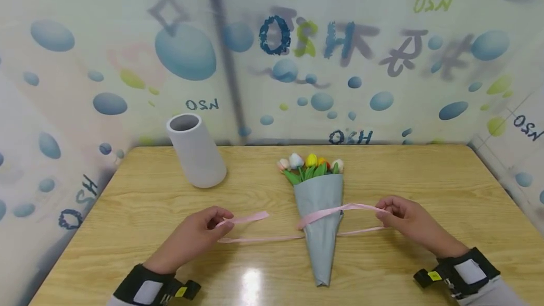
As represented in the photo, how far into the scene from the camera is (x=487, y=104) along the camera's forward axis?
1.892 feet

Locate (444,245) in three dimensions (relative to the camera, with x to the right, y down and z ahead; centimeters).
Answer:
(29.2, 17.4, 39.4)

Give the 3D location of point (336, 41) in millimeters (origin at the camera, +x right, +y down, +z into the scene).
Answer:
(133, -257, 504)

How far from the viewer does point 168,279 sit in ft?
1.268

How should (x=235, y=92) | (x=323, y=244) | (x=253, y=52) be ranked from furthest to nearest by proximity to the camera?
(x=235, y=92)
(x=253, y=52)
(x=323, y=244)

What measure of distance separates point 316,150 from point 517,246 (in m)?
0.503

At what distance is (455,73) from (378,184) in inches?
13.29

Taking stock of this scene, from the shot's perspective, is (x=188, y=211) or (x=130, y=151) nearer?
(x=188, y=211)

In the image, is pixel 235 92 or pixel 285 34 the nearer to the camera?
pixel 285 34

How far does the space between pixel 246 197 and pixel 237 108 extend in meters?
0.250

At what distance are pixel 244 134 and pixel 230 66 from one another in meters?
0.226

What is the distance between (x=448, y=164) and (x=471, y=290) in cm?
38.6

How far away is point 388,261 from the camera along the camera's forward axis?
1.535ft

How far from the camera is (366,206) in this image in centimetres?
49.1

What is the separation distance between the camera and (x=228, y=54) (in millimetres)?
531

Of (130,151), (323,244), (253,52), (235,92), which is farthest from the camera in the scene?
(130,151)

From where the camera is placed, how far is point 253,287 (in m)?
0.451

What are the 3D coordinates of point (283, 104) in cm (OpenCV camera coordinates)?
(3.0, -14.2, 64.4)

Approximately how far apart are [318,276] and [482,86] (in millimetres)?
590

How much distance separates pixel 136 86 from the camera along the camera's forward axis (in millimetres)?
608

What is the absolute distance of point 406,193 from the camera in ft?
1.905

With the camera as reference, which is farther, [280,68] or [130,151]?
[130,151]

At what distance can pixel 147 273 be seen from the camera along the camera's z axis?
0.373 m
